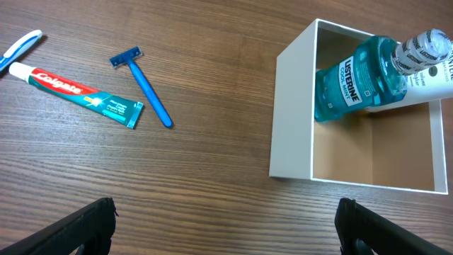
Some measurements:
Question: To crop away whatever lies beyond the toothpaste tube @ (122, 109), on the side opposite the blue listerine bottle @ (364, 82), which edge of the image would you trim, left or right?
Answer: left

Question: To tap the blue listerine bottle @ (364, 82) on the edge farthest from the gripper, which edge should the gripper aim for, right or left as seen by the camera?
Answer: right

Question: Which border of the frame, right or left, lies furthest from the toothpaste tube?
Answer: right

